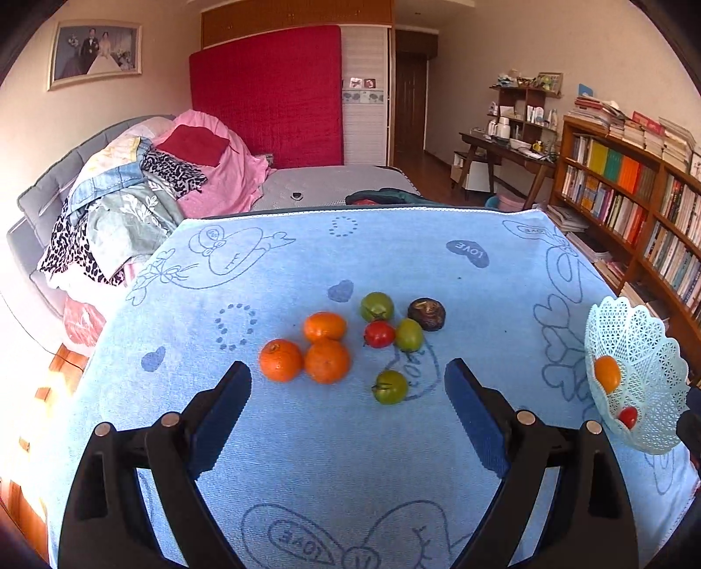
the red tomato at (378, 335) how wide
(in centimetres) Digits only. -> 3
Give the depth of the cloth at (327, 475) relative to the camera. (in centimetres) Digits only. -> 17
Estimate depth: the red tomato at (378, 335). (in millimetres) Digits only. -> 252
